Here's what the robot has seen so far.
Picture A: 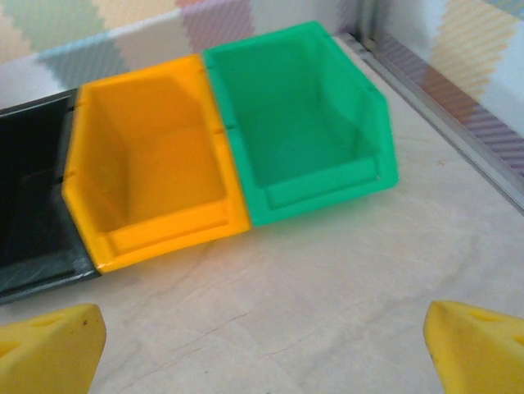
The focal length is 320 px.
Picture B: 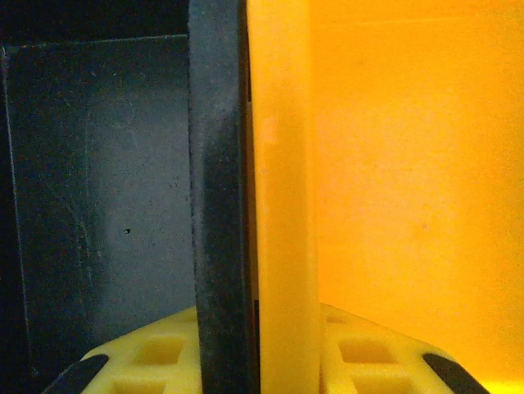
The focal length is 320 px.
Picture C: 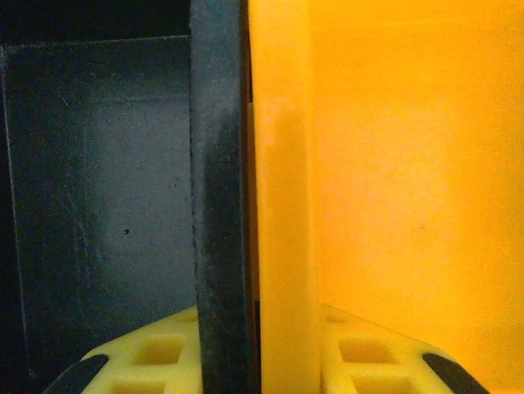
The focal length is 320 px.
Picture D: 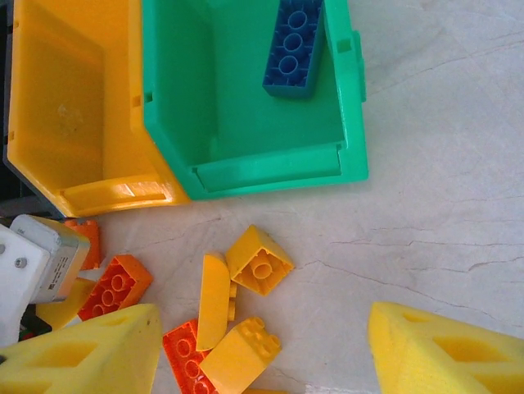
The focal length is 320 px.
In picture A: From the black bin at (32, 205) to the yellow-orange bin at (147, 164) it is 13 centimetres.
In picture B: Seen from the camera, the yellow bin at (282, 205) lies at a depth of 5 centimetres.
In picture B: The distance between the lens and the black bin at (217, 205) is 5 centimetres.
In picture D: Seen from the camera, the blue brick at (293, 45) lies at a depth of 22 centimetres.
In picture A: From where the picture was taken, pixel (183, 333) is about 24 centimetres away.
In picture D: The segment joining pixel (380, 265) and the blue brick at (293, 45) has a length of 16 centimetres.
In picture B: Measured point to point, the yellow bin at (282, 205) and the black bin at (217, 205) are 1 centimetre apart.
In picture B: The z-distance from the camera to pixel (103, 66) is 14 centimetres.
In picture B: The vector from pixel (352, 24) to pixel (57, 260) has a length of 16 centimetres.
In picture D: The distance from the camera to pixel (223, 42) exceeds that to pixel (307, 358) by 4 centimetres.
